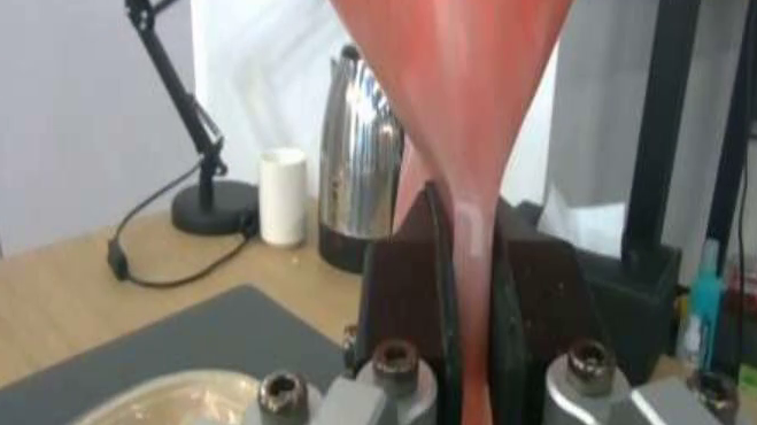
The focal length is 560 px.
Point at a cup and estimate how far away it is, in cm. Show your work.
Location: (283, 167)
Edges: (259, 197), (306, 197)
Apparent span = 306 − 259 = 47 px
True span ≈ 6.7 cm
Depth = focal length × true span ÷ apparent span = 560 × 6.7 ÷ 47 = 79.8 cm
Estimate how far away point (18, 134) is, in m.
1.096
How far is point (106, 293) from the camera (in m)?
0.685
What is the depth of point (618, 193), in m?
0.861
